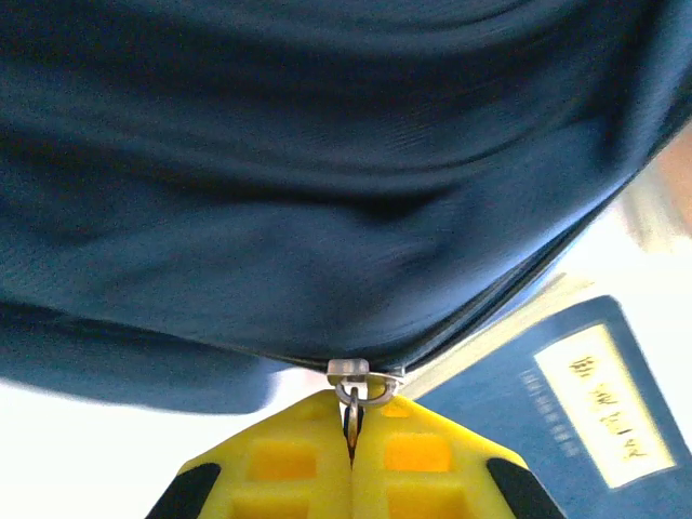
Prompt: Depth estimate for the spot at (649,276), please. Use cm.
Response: 21.8

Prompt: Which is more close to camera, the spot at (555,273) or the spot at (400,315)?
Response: spot at (400,315)

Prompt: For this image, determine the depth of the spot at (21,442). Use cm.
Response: 17.7

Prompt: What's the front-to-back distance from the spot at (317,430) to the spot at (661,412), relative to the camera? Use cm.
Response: 12.9

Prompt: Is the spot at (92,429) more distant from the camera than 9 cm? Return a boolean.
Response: true

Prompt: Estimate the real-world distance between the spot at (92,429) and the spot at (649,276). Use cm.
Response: 27.6

